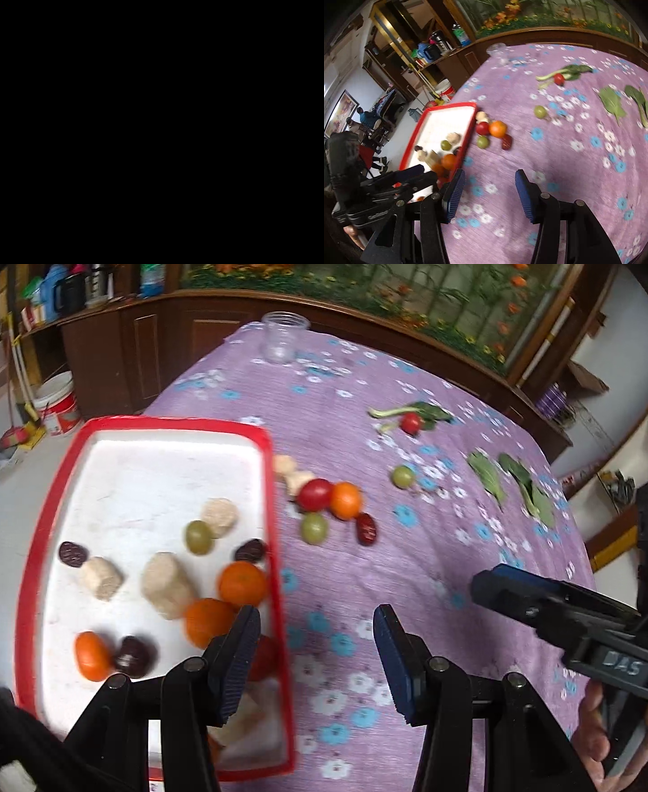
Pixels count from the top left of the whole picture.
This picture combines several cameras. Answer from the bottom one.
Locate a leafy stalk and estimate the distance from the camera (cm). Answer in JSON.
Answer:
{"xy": [429, 410], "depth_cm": 44.3}

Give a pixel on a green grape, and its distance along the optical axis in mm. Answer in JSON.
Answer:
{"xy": [314, 528], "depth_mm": 233}

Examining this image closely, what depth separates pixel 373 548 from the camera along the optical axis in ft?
0.85

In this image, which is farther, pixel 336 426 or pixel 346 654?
pixel 336 426

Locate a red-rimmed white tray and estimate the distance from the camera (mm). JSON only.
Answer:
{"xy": [272, 515], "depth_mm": 219}

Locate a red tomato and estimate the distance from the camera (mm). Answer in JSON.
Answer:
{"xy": [314, 494], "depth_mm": 232}

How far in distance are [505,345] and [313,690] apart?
1.70m

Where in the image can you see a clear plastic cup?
(283,338)

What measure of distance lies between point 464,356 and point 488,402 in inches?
13.16

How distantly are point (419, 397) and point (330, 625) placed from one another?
0.49 m

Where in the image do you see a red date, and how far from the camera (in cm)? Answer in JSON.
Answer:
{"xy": [367, 529], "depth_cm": 25.2}

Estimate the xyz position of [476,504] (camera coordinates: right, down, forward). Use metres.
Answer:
(0.216, -0.034, 0.348)

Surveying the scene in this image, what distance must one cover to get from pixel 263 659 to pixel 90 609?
141mm

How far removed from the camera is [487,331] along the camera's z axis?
98.6cm

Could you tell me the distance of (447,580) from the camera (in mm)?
265

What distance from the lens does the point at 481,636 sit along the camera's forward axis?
9.41 inches

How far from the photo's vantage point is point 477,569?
0.29 metres

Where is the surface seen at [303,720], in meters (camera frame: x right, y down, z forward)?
(-0.014, 0.138, 0.163)

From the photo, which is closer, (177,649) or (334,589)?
(177,649)

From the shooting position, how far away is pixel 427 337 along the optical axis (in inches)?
40.87

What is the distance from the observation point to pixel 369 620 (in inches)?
8.67

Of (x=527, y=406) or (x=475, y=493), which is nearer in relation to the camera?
(x=475, y=493)

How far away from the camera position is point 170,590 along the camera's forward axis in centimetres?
15.2
